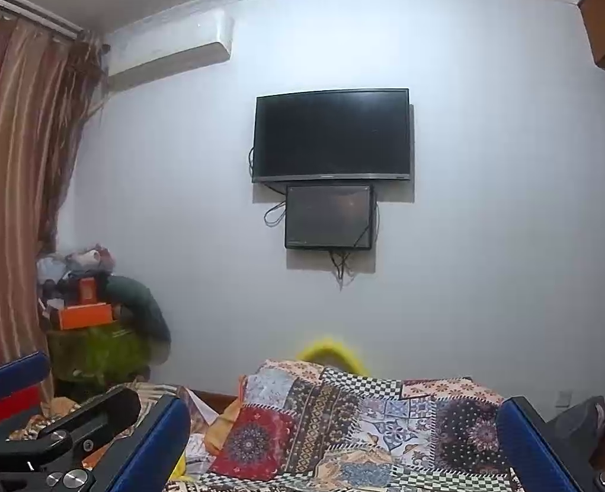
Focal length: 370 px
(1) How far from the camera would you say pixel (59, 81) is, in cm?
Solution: 176.0 centimetres
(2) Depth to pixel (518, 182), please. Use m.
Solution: 1.467 metres
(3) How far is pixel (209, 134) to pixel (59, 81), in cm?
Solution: 114.4 centimetres
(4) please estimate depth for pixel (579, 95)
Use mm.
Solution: 1370 millimetres
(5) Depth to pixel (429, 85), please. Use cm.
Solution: 158.0 centimetres
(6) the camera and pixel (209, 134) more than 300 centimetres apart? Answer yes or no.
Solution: no
